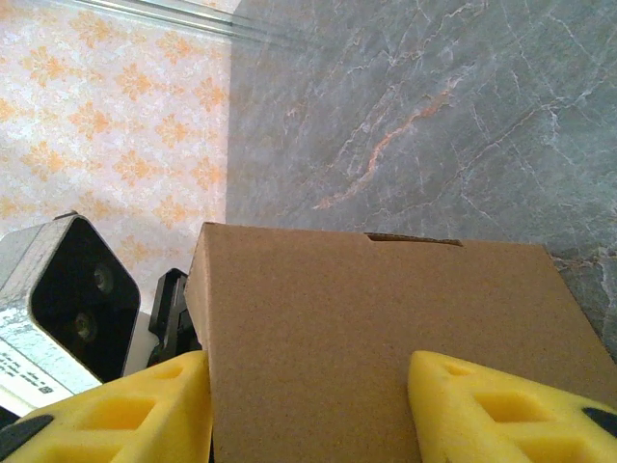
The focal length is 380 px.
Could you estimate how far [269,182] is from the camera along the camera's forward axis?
467mm

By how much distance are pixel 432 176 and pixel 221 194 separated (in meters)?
0.541

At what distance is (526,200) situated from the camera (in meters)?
0.163

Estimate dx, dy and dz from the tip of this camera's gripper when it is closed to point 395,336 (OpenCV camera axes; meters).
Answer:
(0.021, -0.007, 0.004)

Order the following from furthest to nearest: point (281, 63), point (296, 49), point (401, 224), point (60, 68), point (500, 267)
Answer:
point (60, 68)
point (281, 63)
point (296, 49)
point (401, 224)
point (500, 267)

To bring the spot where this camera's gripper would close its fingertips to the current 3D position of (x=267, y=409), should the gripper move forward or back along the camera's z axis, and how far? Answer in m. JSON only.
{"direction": "back", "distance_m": 0.018}

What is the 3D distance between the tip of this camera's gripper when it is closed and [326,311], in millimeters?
15

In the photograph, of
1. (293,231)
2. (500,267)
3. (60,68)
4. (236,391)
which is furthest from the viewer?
(60,68)

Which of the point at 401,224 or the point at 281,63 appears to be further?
the point at 281,63

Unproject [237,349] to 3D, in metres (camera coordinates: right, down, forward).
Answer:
(-0.016, 0.026, 0.081)

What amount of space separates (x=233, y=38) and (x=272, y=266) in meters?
0.650

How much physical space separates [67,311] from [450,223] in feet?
0.572

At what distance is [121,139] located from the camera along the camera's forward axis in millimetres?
621

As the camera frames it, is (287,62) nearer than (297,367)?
No

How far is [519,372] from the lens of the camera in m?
0.105

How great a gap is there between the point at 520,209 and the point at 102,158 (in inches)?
24.89

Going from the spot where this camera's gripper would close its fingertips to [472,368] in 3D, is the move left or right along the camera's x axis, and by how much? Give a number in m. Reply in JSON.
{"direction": "right", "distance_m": 0.034}

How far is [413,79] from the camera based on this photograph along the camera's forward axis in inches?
9.05

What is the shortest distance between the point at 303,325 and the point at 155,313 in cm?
10.1

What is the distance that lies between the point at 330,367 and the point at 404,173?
0.569ft

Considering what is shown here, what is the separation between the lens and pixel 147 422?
6.2 cm

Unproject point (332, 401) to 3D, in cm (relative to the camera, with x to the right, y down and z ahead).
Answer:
(0.4, 3.7, 8.1)

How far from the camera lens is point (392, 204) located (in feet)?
0.808

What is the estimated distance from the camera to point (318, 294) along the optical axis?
0.097 m

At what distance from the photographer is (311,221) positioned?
356 millimetres

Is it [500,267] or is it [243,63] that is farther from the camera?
[243,63]

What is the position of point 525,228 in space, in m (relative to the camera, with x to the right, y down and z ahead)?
(0.093, 0.000, 0.163)
